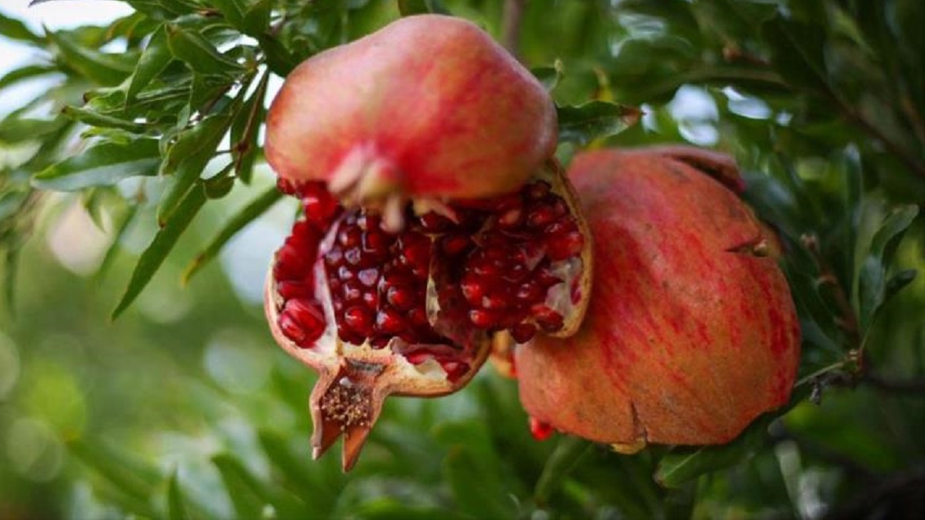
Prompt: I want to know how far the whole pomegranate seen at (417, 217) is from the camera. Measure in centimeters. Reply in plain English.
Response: It's about 42.9 centimeters away.

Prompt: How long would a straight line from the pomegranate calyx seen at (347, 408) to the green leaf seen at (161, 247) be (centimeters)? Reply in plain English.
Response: Roughly 6.9 centimeters.

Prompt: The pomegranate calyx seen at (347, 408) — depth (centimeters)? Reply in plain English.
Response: 42.5 centimeters.

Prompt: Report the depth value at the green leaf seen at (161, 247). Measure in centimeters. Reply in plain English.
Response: 43.5 centimeters.

